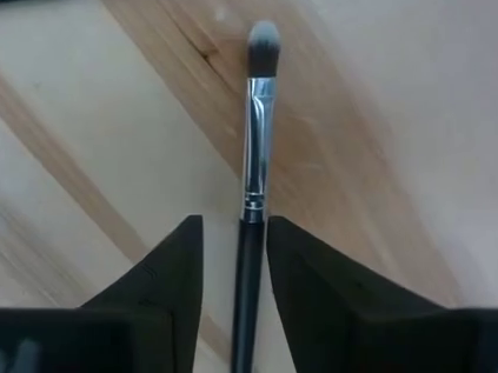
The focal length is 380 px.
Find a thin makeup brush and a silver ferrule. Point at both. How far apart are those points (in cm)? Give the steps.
Thin makeup brush: at (264, 47), depth: about 9.5 cm
Silver ferrule: at (261, 85), depth: about 9.7 cm
Offset in the image plane: about 0.9 cm
Depth offset = 9.7 - 9.5 = 0.2 cm
Distance = sqrt(offset in the image plane^2 + depth offset^2) = sqrt(0.9^2 + 0.2^2) = 0.9 cm
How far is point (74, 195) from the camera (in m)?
0.110
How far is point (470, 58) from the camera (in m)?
0.096
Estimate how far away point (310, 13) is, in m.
0.093
